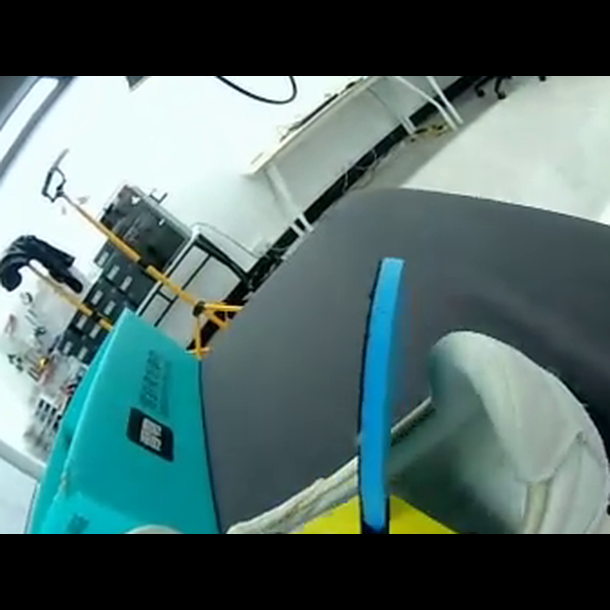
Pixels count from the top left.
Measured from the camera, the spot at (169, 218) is 2.5 m away.
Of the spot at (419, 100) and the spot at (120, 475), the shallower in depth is the spot at (120, 475).
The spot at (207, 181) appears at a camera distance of 2.8 m.
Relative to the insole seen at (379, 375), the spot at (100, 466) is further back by 0.2 m.
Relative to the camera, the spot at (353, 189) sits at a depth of 3.0 m.
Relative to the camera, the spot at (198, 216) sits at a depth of 2.8 m.
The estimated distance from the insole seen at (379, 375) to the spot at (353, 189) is 3.1 m.
